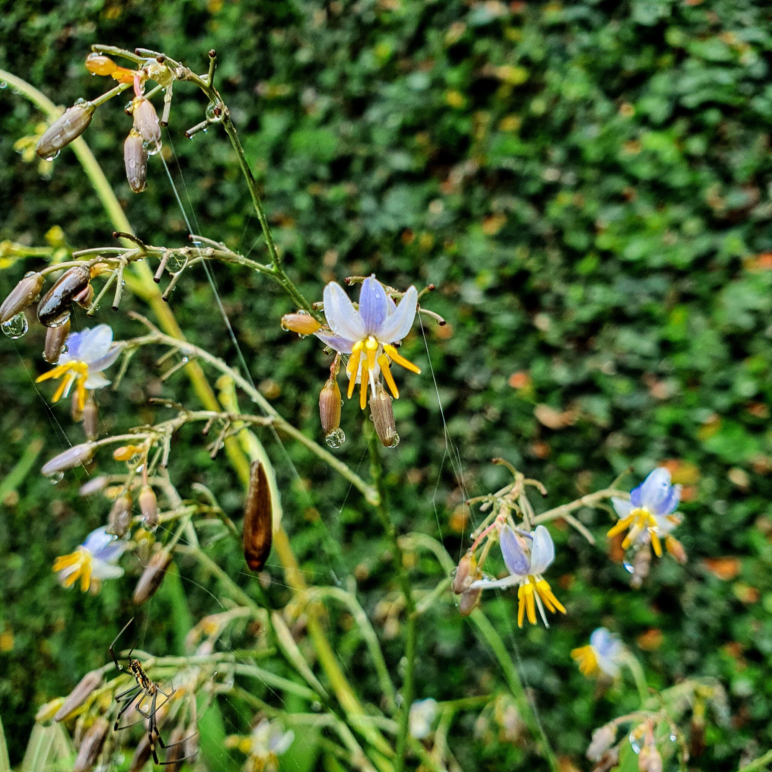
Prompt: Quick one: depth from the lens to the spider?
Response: approx. 142 millimeters

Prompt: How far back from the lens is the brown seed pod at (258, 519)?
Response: approx. 125 millimeters

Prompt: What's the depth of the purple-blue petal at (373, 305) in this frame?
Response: approx. 113 millimeters

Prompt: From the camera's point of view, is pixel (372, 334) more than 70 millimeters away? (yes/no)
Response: yes

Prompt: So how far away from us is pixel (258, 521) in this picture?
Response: approx. 125 millimeters

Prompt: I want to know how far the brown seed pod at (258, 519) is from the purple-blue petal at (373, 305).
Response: approx. 39 millimeters

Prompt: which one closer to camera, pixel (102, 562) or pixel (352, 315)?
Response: pixel (352, 315)

